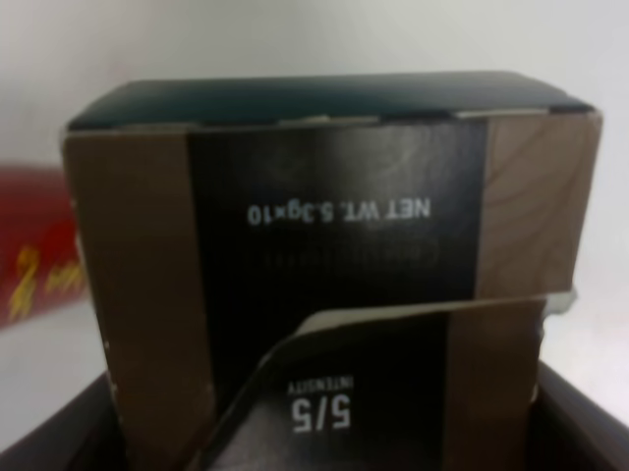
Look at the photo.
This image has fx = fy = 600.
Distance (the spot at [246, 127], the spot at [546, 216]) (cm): 3.6
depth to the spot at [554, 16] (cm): 24.7
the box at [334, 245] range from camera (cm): 6.7
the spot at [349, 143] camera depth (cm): 6.4
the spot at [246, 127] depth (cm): 6.2
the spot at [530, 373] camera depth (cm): 7.7
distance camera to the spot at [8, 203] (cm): 20.3
